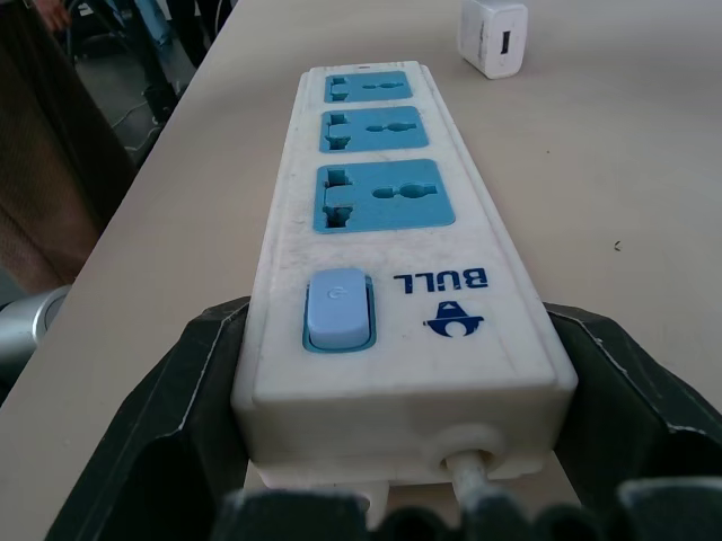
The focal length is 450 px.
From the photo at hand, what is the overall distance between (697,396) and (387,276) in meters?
0.051

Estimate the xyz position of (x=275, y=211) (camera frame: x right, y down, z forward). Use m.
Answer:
(-0.020, -0.014, 0.111)

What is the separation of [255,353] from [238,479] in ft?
0.066

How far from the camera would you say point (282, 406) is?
6.8 centimetres

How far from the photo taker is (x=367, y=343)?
7.4 cm

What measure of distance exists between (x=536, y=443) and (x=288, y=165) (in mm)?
95

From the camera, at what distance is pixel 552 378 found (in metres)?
0.067

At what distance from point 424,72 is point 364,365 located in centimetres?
15.4

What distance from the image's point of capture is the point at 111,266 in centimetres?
16.9

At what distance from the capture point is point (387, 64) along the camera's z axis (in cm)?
19.4

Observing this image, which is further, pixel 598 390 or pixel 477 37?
pixel 477 37

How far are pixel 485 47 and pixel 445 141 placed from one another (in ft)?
0.469

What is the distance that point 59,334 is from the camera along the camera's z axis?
5.69 inches

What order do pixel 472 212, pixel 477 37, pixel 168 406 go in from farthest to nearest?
pixel 477 37 > pixel 472 212 > pixel 168 406

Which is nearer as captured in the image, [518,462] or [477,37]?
[518,462]

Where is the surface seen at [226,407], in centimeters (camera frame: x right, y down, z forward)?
(-2.0, 2.1, 6.8)

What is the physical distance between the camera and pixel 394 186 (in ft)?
0.374

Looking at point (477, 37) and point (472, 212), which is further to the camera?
point (477, 37)

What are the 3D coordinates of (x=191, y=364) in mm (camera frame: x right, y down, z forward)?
(-25, 14, 67)

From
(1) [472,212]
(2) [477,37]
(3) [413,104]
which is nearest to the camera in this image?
(1) [472,212]

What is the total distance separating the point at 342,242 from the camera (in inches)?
3.80

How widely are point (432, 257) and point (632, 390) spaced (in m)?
0.042

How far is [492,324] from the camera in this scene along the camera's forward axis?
0.247 ft
